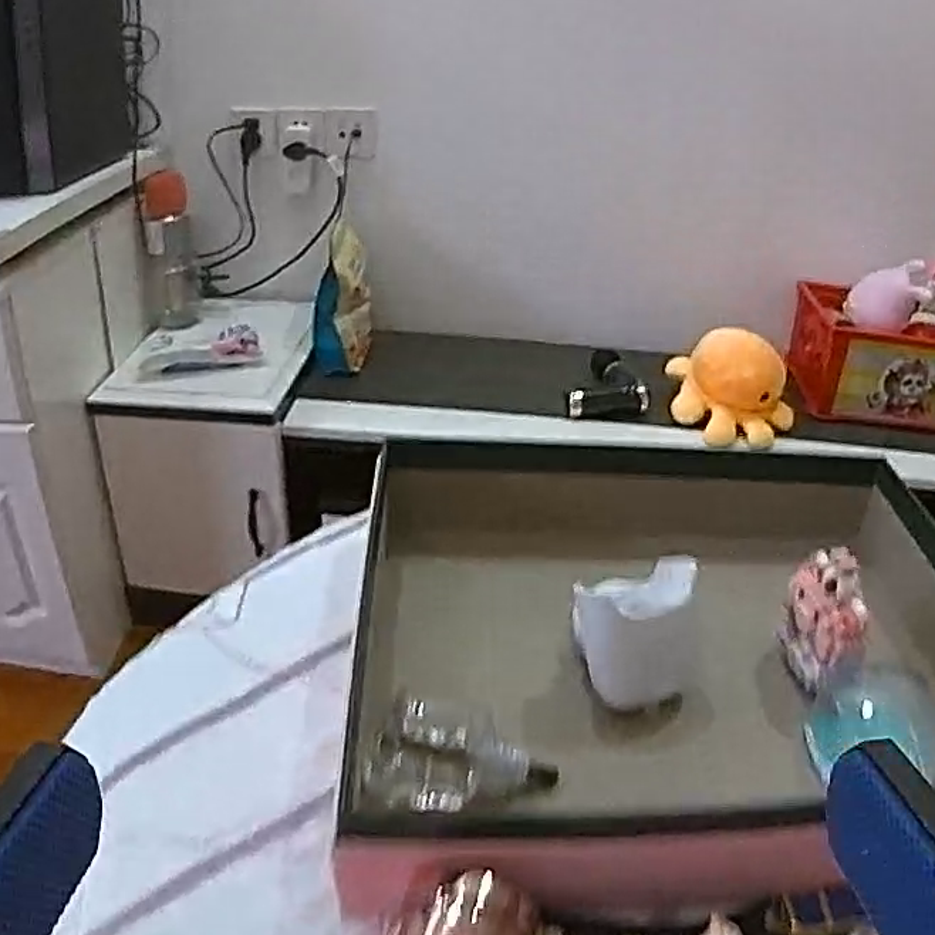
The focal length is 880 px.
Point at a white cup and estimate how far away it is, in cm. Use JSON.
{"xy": [634, 631], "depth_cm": 34.2}
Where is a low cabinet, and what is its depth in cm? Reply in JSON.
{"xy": [455, 377], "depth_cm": 135.5}
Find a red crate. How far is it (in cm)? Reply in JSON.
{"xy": [900, 371], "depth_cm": 124.3}
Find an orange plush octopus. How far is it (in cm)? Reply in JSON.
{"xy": [733, 382], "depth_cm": 119.7}
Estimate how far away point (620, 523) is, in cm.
46.5
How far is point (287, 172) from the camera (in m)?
1.37
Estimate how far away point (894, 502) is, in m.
0.43
